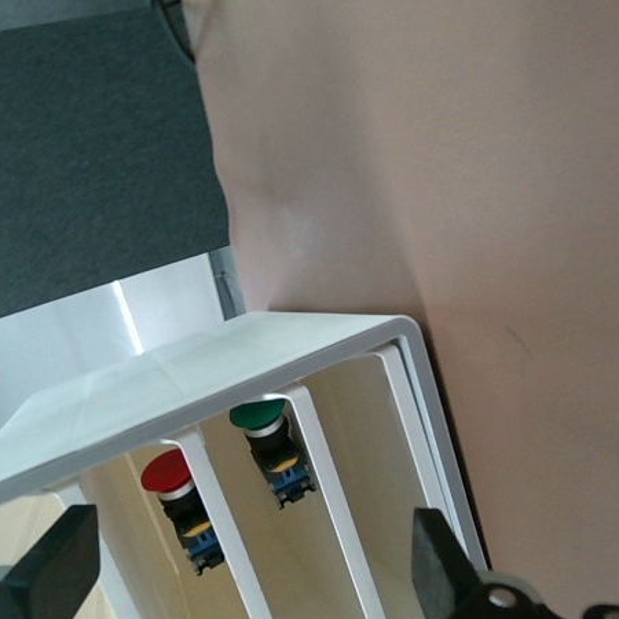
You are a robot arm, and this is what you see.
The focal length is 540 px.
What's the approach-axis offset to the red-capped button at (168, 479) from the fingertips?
around 16.6cm
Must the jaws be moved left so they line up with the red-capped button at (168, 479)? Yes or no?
yes
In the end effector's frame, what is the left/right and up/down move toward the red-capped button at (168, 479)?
left by 6.5cm, down by 4.3cm
